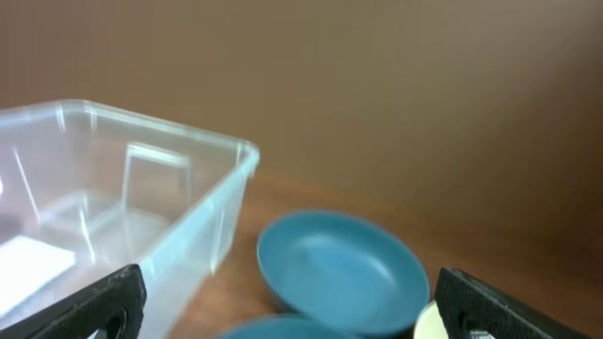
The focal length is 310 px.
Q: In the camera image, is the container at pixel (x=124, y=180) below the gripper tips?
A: no
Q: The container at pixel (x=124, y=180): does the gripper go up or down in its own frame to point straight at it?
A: down
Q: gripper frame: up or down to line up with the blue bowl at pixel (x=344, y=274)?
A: down
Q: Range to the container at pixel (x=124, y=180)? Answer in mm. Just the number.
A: 417
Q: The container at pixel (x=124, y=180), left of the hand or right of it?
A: left
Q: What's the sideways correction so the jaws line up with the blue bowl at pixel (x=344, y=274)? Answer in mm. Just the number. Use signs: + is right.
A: +58
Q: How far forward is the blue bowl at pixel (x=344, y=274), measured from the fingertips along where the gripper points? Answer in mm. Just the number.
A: 235
